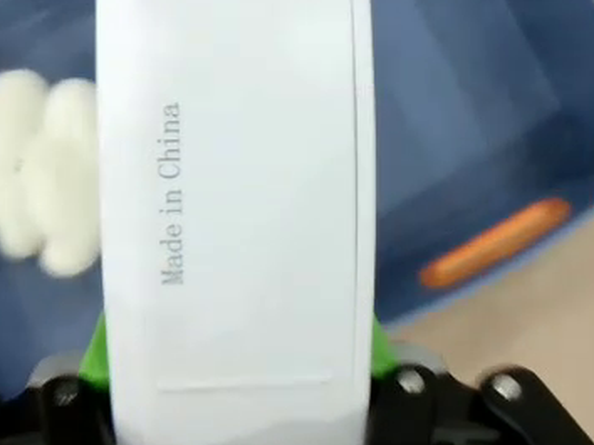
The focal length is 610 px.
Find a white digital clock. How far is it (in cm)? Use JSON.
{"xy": [234, 155], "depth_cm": 10.4}
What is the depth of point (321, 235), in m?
0.11
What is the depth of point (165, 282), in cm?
10.4
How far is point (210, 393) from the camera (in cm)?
10.6
